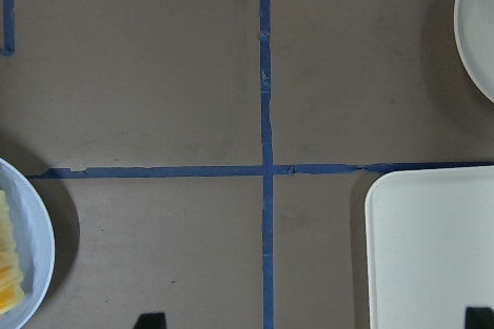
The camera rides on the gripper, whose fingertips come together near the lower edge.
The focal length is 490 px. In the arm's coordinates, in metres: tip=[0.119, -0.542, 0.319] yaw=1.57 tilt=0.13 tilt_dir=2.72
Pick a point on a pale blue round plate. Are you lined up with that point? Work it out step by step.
Pale blue round plate: at (34, 208)
Going straight down, the gripper lands at: (274, 210)
Gap right in the image ≈ -0.225 m
Gap up in the image ≈ 0.009 m
Image right, in the arm's axes = (cos(yaw), sin(yaw)) = (cos(1.57), sin(1.57)) = (0.001, 1.000)
Image up, in the arm's axes = (-sin(yaw), cos(yaw)) = (-1.000, 0.001)
Move = gap right × image right + gap up × image up = -0.225 × (0.001, 1.000) + 0.009 × (-1.000, 0.001) = (-0.009, -0.225) m
Goal = tip + move = (0.119, -0.542) + (-0.009, -0.225) = (0.110, -0.767) m
Distance to move = √((-0.009)² + (-0.225)²) = 0.225 m
Lined up (within 0.02 m)? 0.225 ≥ 0.02, so no
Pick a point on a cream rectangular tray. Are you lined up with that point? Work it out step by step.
Cream rectangular tray: at (483, 269)
Going straight down, the gripper lands at: (274, 210)
Gap right in the image ≈ 0.205 m
Gap up in the image ≈ -0.065 m
Image right, in the arm's axes = (cos(yaw), sin(yaw)) = (cos(1.57), sin(1.57)) = (0.001, 1.000)
Image up, in the arm's axes = (-sin(yaw), cos(yaw)) = (-1.000, 0.001)
Move = gap right × image right + gap up × image up = 0.205 × (0.001, 1.000) + (-0.065) × (-1.000, 0.001) = (0.065, 0.205) m
Goal = tip + move = (0.119, -0.542) + (0.065, 0.205) = (0.184, -0.337) m
Distance to move = √(0.065² + 0.205²) = 0.215 m
Lined up (within 0.02 m)? 0.215 ≥ 0.02, so no
